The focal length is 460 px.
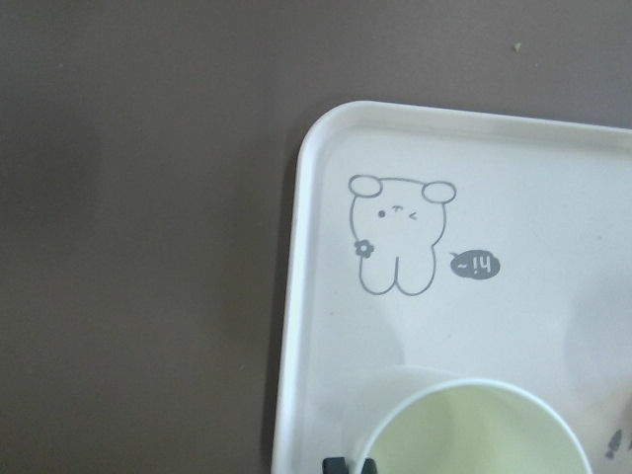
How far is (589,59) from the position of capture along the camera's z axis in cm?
26.8

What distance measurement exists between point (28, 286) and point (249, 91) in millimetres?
150

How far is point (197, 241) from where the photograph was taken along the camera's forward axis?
23.9 centimetres

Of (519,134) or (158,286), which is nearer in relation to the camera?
(158,286)

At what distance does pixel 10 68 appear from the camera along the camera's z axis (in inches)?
9.10

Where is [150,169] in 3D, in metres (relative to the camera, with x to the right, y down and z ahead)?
(-0.086, -0.036, 0.238)

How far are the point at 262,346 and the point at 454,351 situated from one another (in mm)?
105

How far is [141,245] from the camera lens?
0.236 m

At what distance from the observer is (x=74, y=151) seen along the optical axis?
0.767ft

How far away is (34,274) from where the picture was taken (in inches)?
9.05

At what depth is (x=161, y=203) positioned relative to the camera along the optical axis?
0.238 m

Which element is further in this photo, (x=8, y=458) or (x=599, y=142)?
(x=599, y=142)

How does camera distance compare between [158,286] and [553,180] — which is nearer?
[158,286]

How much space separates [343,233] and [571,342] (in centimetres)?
14.5

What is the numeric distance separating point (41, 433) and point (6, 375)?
3.4 centimetres

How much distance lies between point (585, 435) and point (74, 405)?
27.7cm

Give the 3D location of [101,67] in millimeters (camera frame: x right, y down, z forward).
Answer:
(-111, -89, 236)

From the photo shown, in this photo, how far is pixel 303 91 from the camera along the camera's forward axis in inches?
9.74

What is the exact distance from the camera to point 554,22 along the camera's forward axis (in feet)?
0.873

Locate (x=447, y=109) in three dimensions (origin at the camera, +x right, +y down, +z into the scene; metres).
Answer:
(0.073, -0.073, 0.257)

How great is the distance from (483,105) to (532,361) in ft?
0.483
